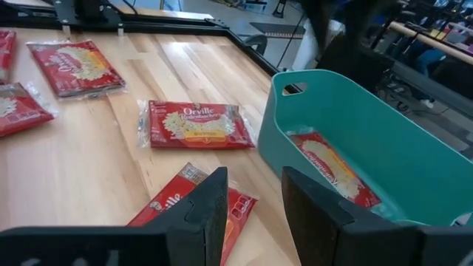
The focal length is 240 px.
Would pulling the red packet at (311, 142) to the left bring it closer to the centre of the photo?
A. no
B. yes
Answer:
B. yes
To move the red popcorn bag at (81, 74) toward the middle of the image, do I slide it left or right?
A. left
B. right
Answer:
B. right
